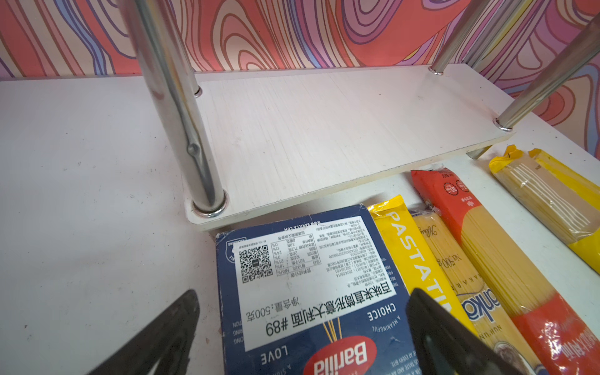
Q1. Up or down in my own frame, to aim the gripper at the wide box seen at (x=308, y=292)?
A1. down

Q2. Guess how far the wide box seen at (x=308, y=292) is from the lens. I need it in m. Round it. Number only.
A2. 0.15

